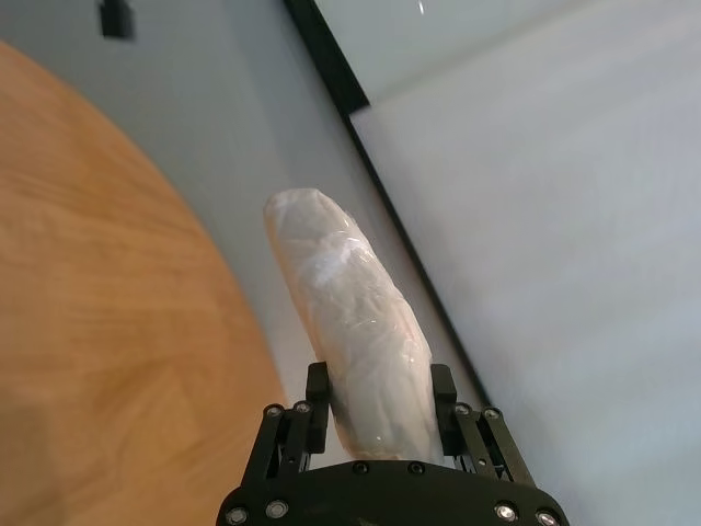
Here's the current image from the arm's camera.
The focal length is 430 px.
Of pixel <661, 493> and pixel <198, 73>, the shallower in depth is pixel <661, 493>.
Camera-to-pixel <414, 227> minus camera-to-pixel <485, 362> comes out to 81 mm.
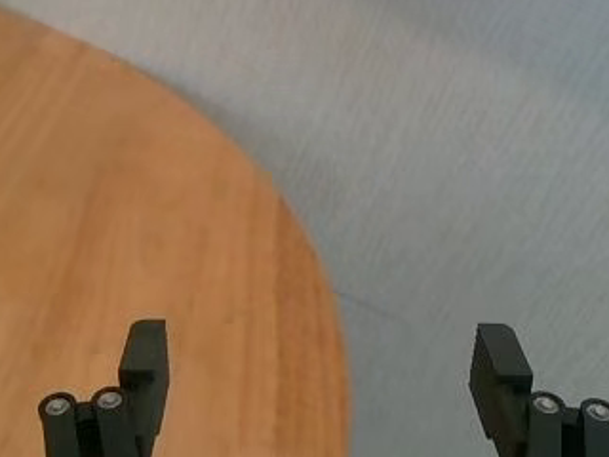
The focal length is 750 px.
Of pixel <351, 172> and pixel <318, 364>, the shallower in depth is pixel <318, 364>.
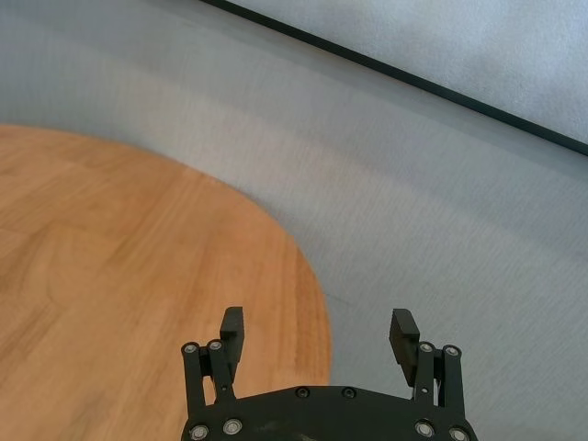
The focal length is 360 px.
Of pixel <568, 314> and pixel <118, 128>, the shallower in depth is pixel <568, 314>.
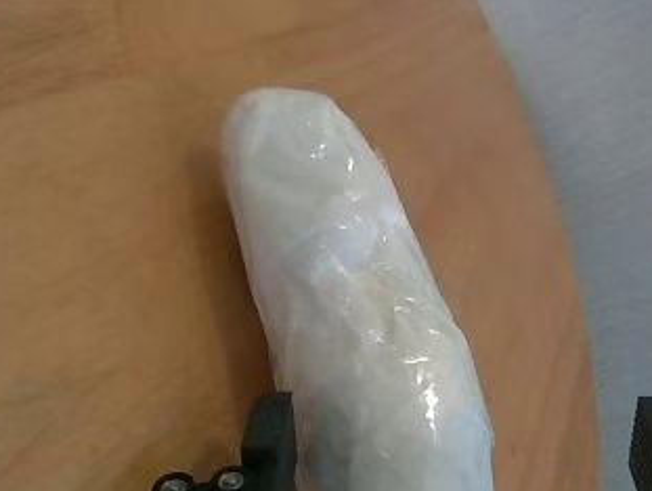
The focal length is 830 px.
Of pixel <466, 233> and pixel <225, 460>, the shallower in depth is pixel <225, 460>.
